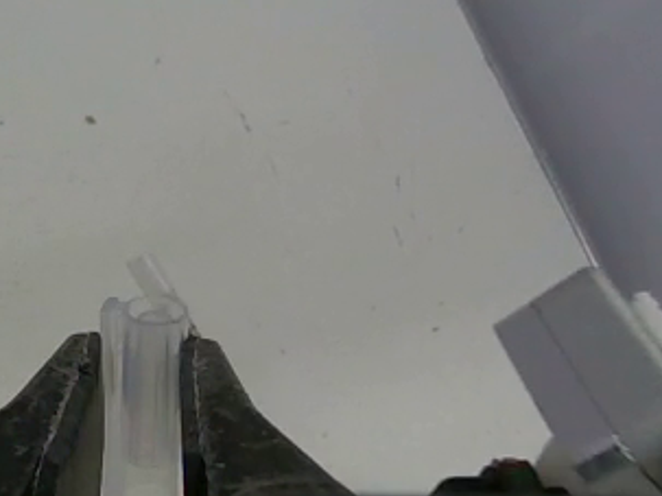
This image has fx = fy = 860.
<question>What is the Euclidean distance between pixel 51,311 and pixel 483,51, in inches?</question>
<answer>around 18.6 in</answer>
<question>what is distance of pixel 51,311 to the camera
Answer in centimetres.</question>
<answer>around 43.8 cm</answer>
